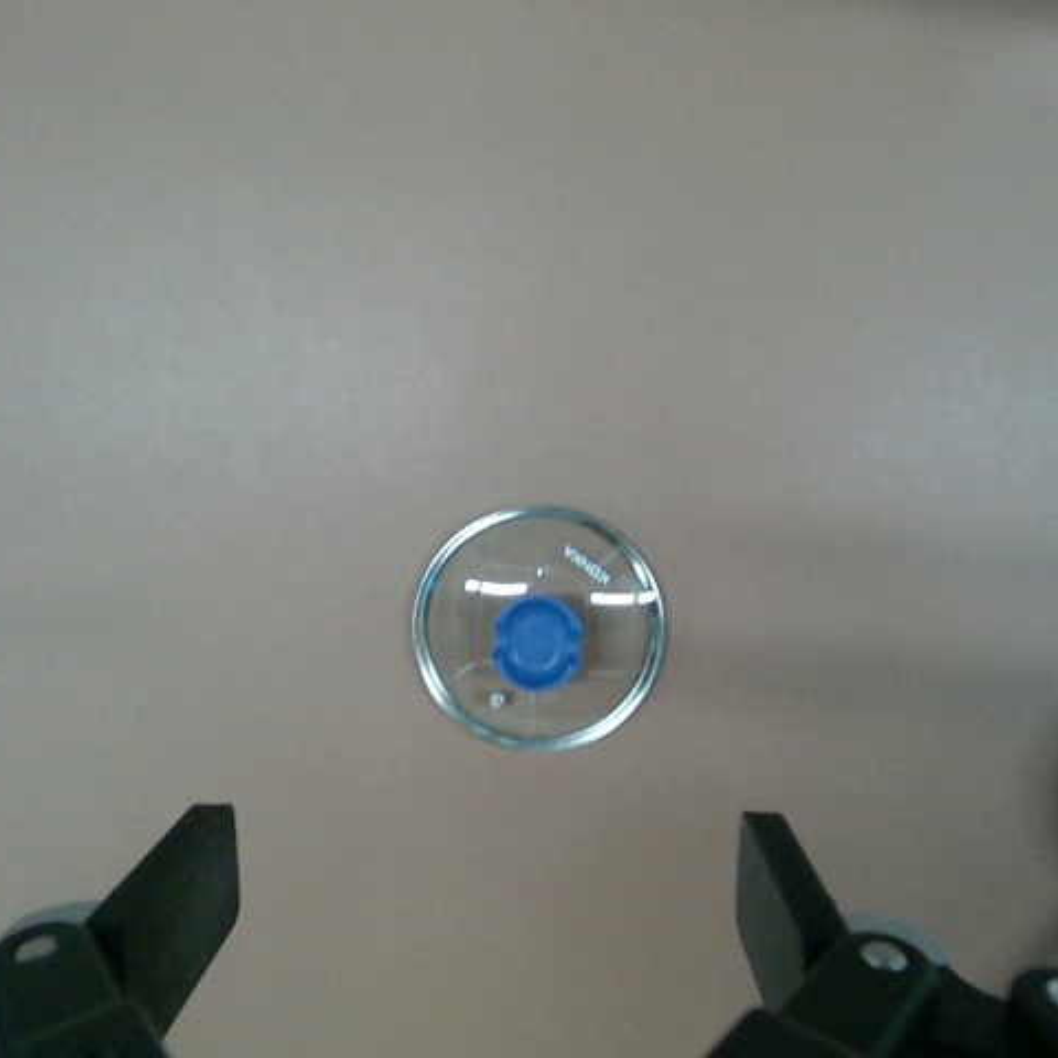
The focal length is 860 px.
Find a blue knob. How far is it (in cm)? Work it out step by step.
Position in the image: (538, 649)
Edges: (538, 596), (538, 691)
Size in the image = 691 − 596 = 95 px
Real size ≈ 6.0 cm
Distance from the camera = focal length × real size ÷ size in the image = 860 × 6.0 ÷ 95 = 54.3 cm
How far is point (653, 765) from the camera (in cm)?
60.1
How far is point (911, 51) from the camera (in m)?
0.55
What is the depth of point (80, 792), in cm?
61.0
